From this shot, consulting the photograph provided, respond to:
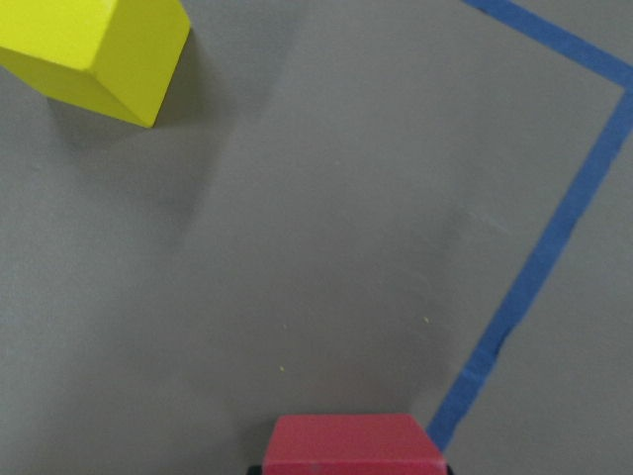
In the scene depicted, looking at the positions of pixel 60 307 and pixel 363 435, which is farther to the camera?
pixel 60 307

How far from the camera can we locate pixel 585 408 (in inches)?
6.83

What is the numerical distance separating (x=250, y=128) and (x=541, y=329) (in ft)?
0.46

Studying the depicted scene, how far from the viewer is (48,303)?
0.19m

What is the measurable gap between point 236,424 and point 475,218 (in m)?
0.12

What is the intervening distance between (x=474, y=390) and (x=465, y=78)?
0.12 meters

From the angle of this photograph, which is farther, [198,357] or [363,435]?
[198,357]

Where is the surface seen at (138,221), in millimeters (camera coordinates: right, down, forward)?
(-74, -8, 191)

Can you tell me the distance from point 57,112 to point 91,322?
92mm

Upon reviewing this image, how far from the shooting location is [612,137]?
184 mm

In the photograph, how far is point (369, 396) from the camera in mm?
179

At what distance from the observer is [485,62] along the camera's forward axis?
0.624ft

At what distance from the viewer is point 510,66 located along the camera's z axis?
7.45 inches

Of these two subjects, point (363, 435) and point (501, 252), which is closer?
point (363, 435)

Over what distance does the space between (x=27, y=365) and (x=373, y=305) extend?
5.67 inches

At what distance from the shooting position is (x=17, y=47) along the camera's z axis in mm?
147

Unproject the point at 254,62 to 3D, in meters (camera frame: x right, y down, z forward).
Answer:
(-0.026, -0.075, 0.196)

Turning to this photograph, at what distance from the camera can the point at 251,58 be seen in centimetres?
19.6

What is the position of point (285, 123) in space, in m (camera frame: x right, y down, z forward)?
(-0.013, -0.049, 0.192)

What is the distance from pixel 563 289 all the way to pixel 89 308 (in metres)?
0.19

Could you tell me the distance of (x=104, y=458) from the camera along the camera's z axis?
18.2 cm
